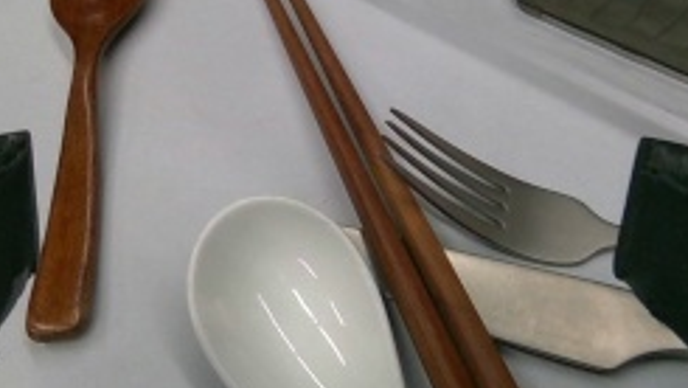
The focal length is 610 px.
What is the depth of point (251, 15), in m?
0.24
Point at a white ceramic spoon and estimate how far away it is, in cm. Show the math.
Pixel: (287, 307)
Edges: (206, 352), (383, 307)
Apparent size = sqrt((383 - 206)^2 + (352 - 307)^2) = 183 px
Real size ≈ 4.1 cm
Distance from the camera = focal length * real size / apparent size = 610 * 4.1 / 183 = 13.7 cm
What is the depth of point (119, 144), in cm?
20.2
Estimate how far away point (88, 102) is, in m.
0.20
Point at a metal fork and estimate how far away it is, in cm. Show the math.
Pixel: (534, 223)
Edges: (398, 154), (593, 252)
Apparent size = sqrt((593 - 398)^2 + (252 - 154)^2) = 218 px
Real size ≈ 5.6 cm
Distance from the camera = focal length * real size / apparent size = 610 * 5.6 / 218 = 15.7 cm
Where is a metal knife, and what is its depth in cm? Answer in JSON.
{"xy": [577, 321], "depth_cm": 13.9}
